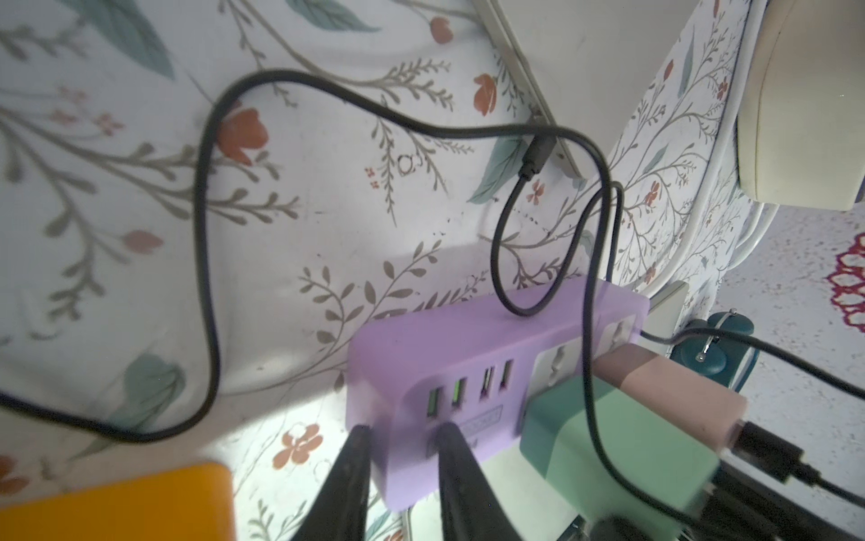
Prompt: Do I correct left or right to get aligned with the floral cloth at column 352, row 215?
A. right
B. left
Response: B

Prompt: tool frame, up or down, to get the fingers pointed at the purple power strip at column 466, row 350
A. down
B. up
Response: B

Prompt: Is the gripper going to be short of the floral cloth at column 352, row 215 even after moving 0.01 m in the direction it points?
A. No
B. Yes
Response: B

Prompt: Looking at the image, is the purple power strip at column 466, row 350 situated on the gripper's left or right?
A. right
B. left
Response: A

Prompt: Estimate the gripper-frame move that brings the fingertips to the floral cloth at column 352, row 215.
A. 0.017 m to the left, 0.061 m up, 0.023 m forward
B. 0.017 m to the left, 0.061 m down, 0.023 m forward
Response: A

